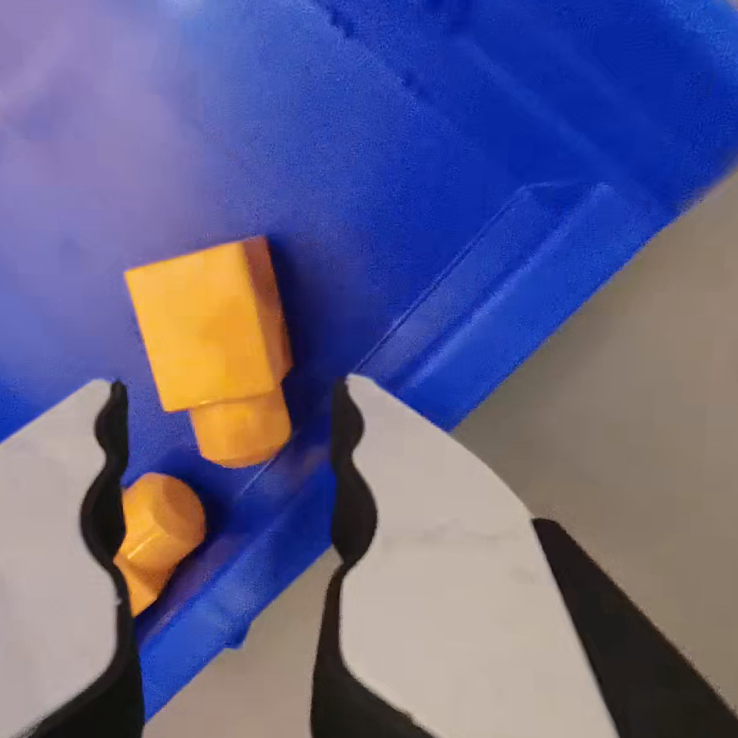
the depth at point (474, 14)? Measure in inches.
Along the camera's viewing axis, point (474, 14) is 4.9 inches out.
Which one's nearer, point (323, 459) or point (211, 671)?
Of point (323, 459) and point (211, 671), the one in front from the camera's view is point (323, 459).
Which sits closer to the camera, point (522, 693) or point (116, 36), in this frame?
From the camera's viewpoint, the closer of point (522, 693) and point (116, 36) is point (522, 693).
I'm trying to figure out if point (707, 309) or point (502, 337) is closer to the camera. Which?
For point (707, 309) versus point (502, 337), closer to the camera is point (502, 337).
